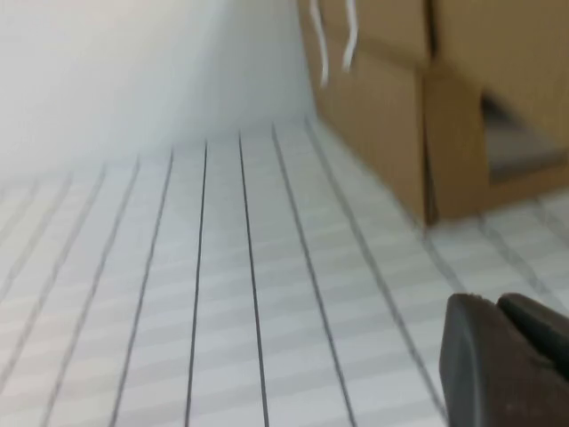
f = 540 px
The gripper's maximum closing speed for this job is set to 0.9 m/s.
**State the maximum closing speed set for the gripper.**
0.9 m/s

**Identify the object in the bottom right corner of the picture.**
It is a dark, rounded object that looks like part of a gripper.

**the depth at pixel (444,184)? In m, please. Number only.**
0.427

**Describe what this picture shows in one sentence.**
A blurry view shows a pale surface crossed by dark lines, with a brown box-like structure at the upper right and a dark rounded object at the lower right edge.

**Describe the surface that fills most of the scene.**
It is a pale, whitish surface marked with dark, roughly parallel lines.

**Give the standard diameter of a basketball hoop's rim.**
18 inches (about 46 cm)

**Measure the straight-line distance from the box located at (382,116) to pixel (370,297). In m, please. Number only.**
0.168

